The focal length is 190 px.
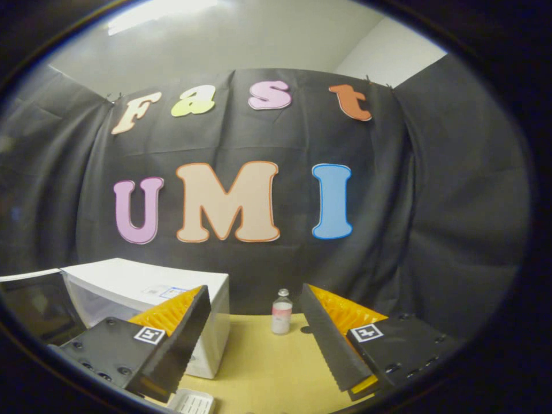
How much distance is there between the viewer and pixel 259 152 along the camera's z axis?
2.102ft

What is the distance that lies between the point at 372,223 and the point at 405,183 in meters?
0.318

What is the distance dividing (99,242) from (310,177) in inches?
38.80

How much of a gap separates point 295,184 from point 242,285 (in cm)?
44.0

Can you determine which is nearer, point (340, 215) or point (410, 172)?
point (340, 215)

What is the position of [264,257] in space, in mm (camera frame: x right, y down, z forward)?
(-37, 191, 599)

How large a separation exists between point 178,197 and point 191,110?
462 millimetres

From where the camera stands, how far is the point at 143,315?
7.4 centimetres

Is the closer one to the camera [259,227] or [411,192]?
[259,227]

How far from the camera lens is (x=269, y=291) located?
0.591 m

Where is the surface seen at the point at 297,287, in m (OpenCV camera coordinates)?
(0.084, 0.326, 0.604)

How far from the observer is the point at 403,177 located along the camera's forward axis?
2.339 feet

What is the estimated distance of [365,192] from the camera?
26.34 inches

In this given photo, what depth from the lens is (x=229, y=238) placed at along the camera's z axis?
59.6 cm

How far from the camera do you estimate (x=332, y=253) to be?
0.634m

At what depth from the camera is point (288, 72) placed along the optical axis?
0.721m

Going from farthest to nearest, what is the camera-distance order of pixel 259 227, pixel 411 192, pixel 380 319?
pixel 411 192 > pixel 259 227 > pixel 380 319
